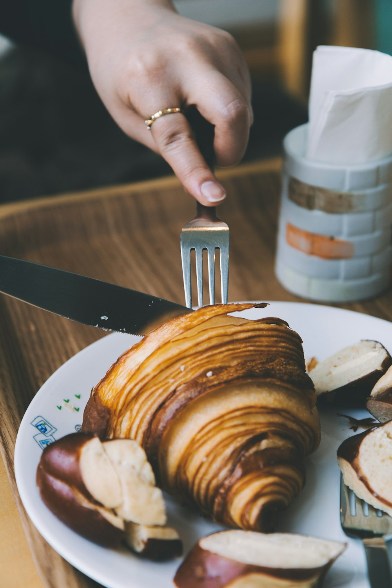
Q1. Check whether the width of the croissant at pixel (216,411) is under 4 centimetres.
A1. No

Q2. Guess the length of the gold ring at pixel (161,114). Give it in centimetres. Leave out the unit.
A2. 2.1

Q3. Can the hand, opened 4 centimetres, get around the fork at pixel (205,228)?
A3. Yes

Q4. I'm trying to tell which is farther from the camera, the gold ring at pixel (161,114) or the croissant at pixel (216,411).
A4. gold ring

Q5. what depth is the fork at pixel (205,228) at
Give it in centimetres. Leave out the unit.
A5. 47.1

